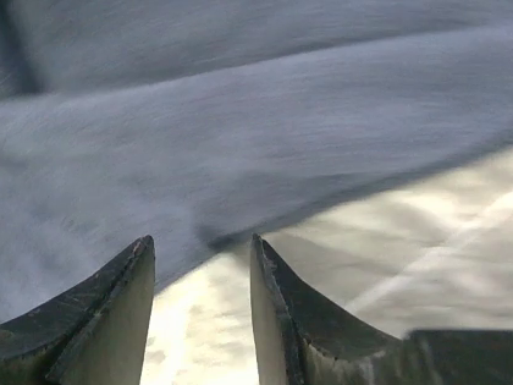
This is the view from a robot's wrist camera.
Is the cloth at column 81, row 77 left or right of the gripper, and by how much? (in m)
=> 0.044 to the left
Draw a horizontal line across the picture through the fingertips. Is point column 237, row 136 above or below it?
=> above
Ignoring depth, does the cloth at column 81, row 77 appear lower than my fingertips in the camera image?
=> no
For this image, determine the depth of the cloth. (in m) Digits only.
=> 0.170
